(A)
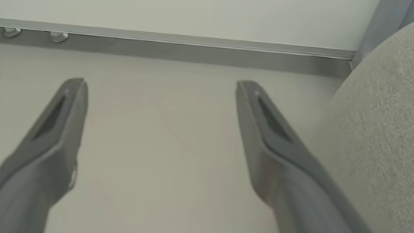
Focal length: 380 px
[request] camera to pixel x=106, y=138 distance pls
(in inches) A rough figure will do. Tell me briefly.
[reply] Roughly 23 inches.
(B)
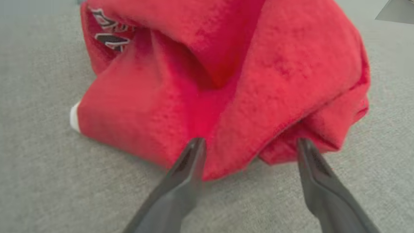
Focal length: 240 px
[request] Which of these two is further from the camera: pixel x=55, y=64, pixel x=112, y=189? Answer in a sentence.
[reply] It's pixel x=55, y=64.
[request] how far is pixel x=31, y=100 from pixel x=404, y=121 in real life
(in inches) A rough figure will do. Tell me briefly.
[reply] approx 12 inches
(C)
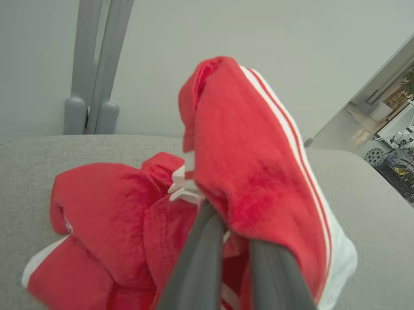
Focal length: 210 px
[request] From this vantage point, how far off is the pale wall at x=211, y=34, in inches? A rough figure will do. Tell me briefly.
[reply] Somewhere near 20 inches.
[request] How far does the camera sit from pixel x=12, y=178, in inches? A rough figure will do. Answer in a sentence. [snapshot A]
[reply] It's roughly 3 inches from the lens.
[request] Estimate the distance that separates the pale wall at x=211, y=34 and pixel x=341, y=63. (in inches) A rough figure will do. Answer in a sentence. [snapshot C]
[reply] I'd say 21 inches.
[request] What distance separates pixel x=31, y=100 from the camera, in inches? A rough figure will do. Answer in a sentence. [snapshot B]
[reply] It's roughly 6 inches from the lens.
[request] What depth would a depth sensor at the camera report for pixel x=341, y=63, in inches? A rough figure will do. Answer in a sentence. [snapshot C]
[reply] It's roughly 29 inches from the lens.
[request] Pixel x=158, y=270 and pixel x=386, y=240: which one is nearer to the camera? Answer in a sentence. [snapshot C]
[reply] Pixel x=158, y=270 is closer.
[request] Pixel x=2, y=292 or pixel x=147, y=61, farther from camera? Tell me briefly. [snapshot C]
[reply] Farther: pixel x=147, y=61
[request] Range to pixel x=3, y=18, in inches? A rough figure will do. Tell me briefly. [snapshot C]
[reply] 14 inches or so.
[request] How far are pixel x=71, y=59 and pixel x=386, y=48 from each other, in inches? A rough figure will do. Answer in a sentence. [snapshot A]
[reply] That's roughly 21 inches.
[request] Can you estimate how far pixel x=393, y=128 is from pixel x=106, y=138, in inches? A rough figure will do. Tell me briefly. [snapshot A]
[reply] About 16 inches apart.
